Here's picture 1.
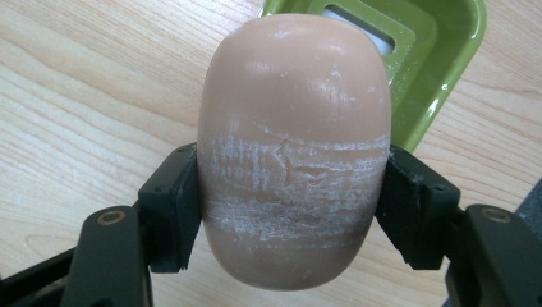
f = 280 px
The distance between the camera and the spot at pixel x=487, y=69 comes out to 6 in.
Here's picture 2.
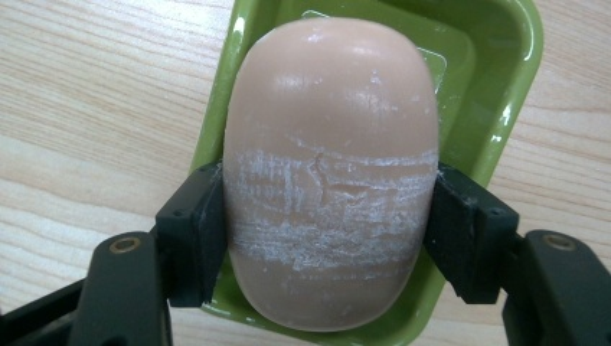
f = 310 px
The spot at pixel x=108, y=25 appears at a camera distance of 5 in.
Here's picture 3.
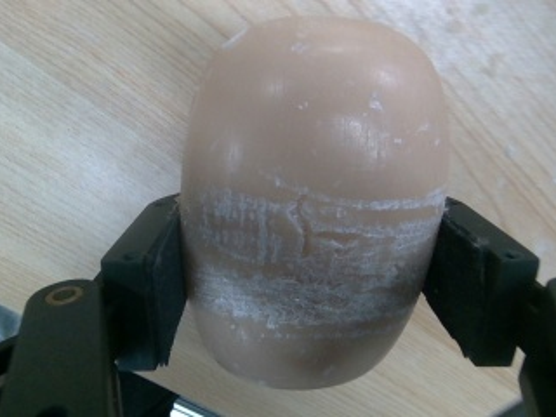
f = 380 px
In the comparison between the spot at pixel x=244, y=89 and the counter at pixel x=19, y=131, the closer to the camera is the spot at pixel x=244, y=89.
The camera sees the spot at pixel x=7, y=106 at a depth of 4 in.
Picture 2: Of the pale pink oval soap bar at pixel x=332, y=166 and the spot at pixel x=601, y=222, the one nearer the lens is the pale pink oval soap bar at pixel x=332, y=166.
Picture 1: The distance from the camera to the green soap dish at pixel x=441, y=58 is 5 in.
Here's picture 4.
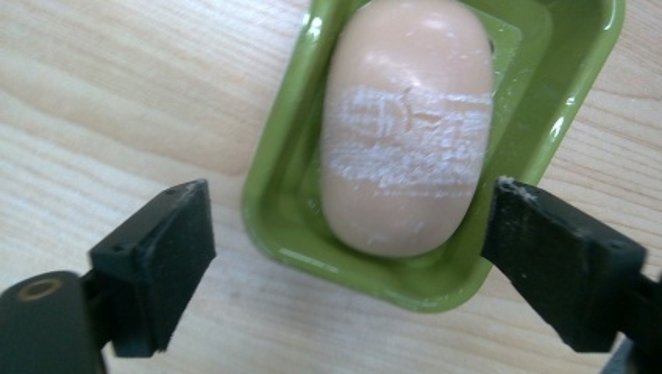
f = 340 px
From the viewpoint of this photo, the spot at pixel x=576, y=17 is 4 in away.
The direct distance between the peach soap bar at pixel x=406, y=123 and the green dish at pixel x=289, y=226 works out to 2 in.
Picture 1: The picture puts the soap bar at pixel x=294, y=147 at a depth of 3 in.
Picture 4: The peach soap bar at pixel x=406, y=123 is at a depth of 4 in.
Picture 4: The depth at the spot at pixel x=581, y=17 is 4 in.
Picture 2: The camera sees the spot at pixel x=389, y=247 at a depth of 3 in.
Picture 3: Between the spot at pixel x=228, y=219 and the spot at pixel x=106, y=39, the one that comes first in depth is the spot at pixel x=228, y=219.
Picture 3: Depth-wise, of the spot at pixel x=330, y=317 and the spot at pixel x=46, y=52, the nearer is the spot at pixel x=330, y=317.
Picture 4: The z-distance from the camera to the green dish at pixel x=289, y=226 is 5 in.
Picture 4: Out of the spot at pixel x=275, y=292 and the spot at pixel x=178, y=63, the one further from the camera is the spot at pixel x=275, y=292.
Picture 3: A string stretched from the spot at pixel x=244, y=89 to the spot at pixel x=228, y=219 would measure 1 in.
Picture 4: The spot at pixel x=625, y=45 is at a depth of 6 in.
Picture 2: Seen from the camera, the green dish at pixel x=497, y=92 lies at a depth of 4 in.
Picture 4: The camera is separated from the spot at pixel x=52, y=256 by 6 in.
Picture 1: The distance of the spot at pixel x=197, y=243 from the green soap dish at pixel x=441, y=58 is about 7 in.
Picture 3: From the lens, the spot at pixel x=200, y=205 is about 3 in away.
